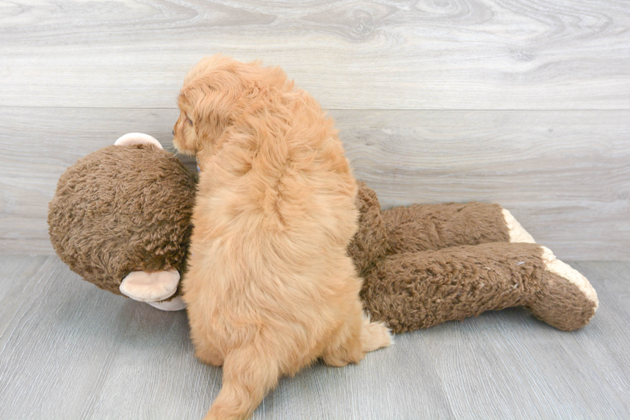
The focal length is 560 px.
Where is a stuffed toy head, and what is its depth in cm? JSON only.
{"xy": [125, 220], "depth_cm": 56.1}
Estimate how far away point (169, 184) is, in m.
0.584
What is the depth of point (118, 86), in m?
0.670
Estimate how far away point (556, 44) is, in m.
0.656
